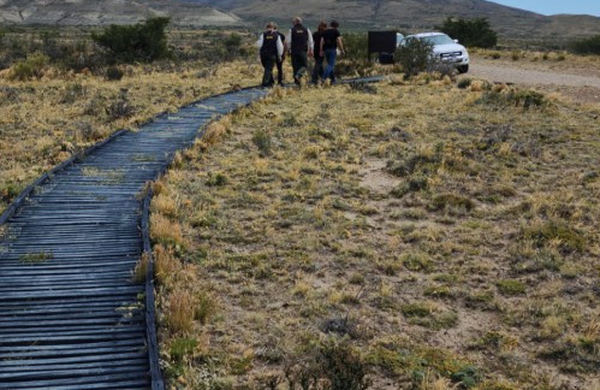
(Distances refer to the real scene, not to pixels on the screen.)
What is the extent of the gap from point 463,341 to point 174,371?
2.71m

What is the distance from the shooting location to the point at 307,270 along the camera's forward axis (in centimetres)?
737

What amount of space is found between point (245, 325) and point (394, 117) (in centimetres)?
1101

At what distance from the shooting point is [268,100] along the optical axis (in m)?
18.3

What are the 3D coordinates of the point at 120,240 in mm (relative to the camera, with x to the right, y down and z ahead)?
(-2262, 570, 7590)

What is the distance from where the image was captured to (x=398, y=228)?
8799 millimetres

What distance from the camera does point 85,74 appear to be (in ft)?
80.8

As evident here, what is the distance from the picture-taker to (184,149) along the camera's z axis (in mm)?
12056

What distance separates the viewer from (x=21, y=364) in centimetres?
492

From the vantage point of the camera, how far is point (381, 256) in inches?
305

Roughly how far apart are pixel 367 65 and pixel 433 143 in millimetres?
14252

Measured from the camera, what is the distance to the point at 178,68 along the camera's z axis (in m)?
28.2

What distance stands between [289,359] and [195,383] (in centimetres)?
90

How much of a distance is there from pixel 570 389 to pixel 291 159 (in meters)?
7.62

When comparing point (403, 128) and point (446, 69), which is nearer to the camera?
point (403, 128)

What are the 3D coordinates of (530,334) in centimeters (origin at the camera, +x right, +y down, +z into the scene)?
(219, 132, 606)

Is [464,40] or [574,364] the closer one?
[574,364]

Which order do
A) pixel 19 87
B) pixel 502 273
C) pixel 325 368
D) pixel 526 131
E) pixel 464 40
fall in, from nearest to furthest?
pixel 325 368 → pixel 502 273 → pixel 526 131 → pixel 19 87 → pixel 464 40

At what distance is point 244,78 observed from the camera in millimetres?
24407

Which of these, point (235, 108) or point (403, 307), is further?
point (235, 108)

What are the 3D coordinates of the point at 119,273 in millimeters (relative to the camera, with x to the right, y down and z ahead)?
(-1983, 866, 6623)

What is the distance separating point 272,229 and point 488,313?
3.21 meters

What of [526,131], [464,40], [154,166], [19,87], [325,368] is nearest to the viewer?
[325,368]
